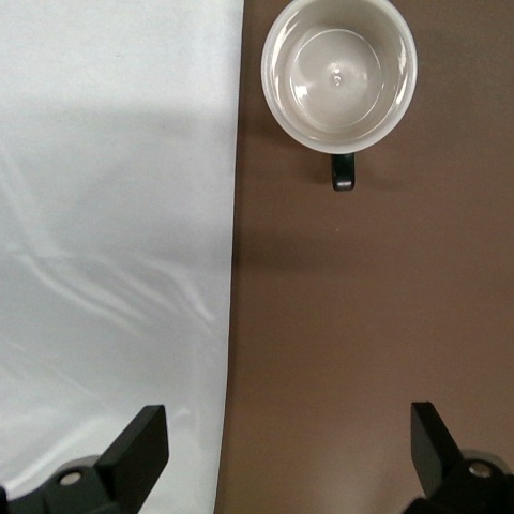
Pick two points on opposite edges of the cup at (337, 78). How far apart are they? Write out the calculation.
Physical size: about 9.4 cm
Edges: (270, 31), (398, 120)
Apparent size = sqrt((398 - 270)^2 + (120 - 31)^2) = 156 px
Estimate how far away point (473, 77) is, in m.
0.327
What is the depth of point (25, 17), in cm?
32.2
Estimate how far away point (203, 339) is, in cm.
41.9
